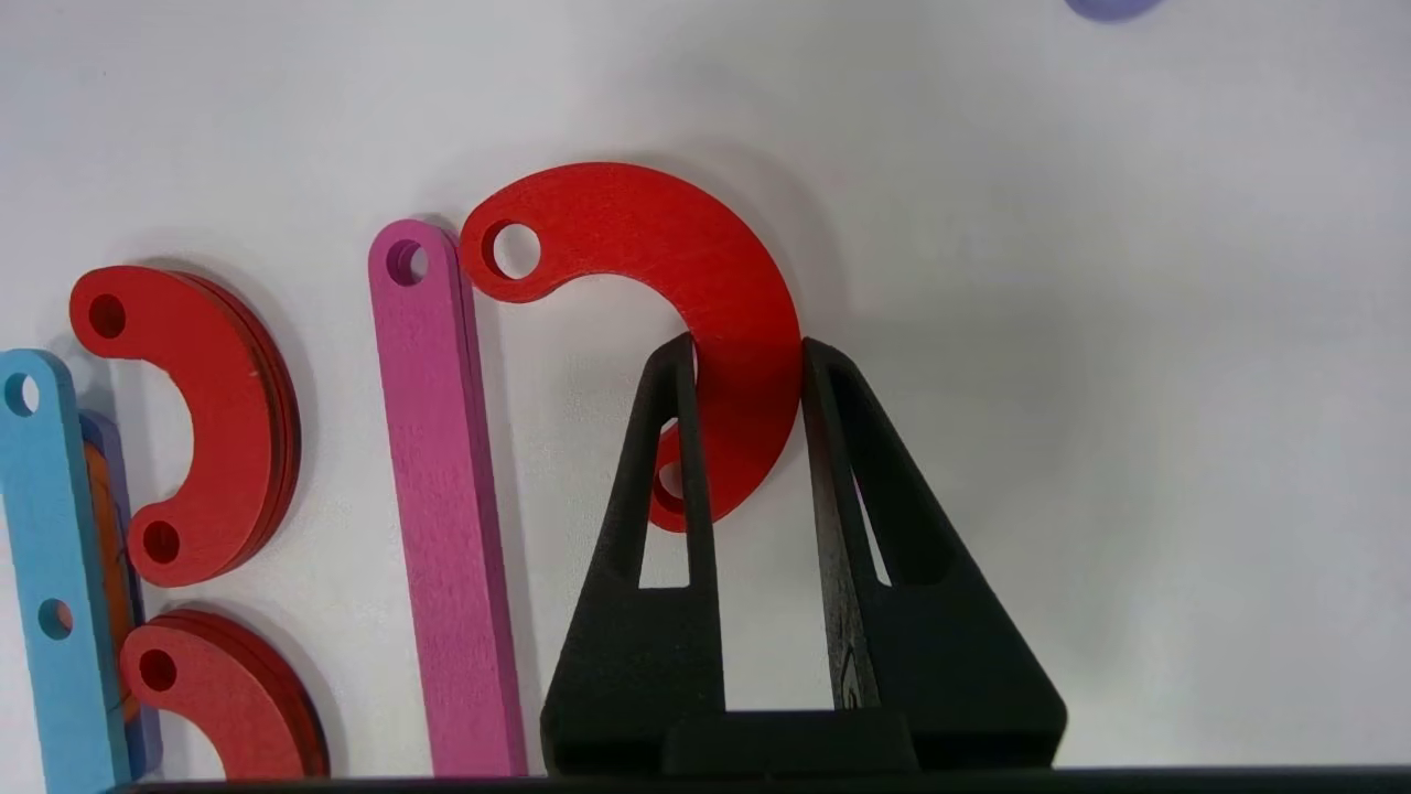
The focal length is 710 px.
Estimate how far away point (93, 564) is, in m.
0.156
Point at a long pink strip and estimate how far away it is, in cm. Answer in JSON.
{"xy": [441, 495], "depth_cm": 14.2}
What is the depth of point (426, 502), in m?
0.143
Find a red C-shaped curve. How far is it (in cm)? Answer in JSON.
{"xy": [684, 236], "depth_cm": 12.0}
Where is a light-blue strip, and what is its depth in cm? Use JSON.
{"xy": [50, 573], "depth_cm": 15.7}
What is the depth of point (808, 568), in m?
0.132
